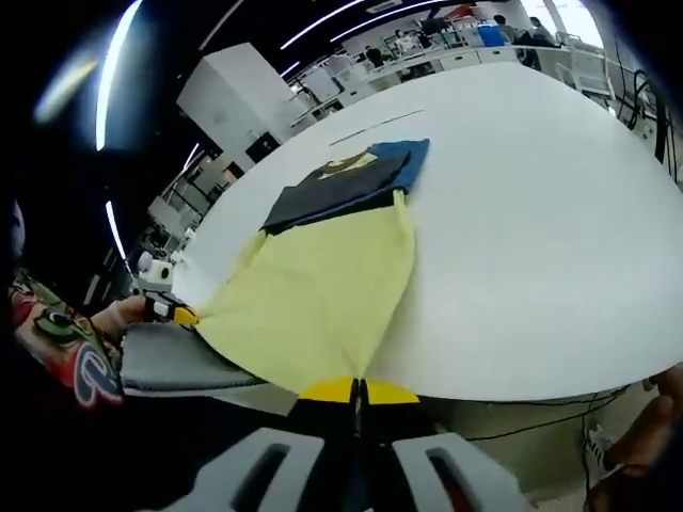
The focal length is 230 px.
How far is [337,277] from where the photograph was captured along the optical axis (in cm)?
20.4

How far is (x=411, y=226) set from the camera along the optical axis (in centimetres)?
21.7

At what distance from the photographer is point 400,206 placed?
0.775 ft

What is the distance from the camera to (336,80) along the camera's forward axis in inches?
69.48

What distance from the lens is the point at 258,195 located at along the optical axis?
2.282 feet

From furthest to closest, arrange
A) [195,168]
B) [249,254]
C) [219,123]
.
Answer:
[195,168]
[219,123]
[249,254]

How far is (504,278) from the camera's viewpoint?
0.461 ft

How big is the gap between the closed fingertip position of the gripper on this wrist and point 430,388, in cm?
4.5

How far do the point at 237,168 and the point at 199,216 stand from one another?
9.071 ft

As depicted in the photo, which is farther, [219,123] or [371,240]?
[219,123]

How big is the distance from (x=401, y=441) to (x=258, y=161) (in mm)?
3184

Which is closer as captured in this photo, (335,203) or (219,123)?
(335,203)

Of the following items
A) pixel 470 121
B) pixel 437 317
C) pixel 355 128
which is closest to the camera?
pixel 437 317

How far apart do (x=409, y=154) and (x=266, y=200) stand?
17.64 inches

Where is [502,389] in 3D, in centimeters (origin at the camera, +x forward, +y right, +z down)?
(10.2, 9.0, 7.2)

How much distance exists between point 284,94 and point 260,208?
3.119 metres

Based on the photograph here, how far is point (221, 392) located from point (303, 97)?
292.4cm

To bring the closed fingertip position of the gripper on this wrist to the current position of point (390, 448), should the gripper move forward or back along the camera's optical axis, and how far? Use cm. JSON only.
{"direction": "back", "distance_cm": 7.5}

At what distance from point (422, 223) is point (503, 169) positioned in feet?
0.406

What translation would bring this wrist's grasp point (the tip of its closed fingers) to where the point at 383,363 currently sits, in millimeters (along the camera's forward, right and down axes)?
(30, 10, 12)

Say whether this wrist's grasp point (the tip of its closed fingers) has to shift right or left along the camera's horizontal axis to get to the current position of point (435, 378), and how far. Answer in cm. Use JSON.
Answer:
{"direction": "right", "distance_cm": 4.3}

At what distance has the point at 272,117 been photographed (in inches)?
89.41

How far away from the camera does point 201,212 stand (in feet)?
15.678

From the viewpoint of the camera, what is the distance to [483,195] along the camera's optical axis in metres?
0.192

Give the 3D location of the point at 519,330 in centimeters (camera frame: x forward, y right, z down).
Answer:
(11.6, 10.8, 3.8)

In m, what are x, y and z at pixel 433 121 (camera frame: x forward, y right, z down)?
(0.351, 0.157, -0.301)
